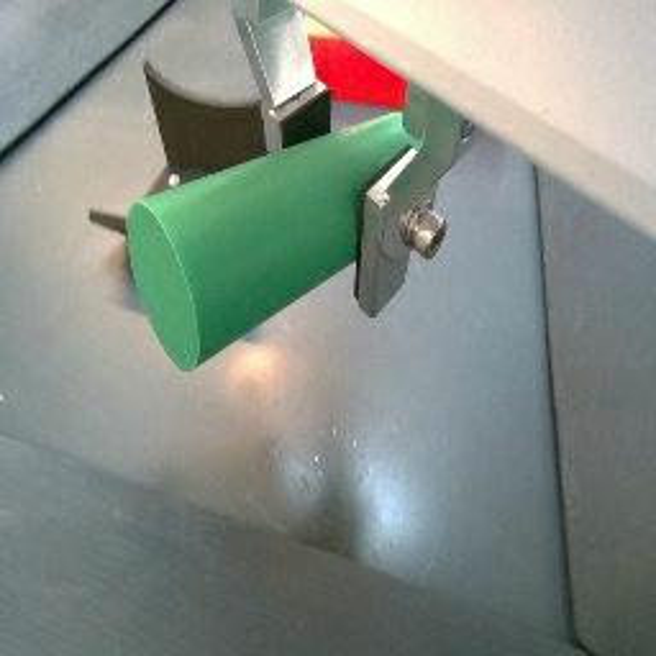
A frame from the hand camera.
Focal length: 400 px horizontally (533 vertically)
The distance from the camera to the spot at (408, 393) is 9.8 inches.
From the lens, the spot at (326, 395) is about 9.8 inches away.
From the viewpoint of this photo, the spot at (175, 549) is 6.8 inches away.
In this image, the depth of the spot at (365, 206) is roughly 4.3 inches.
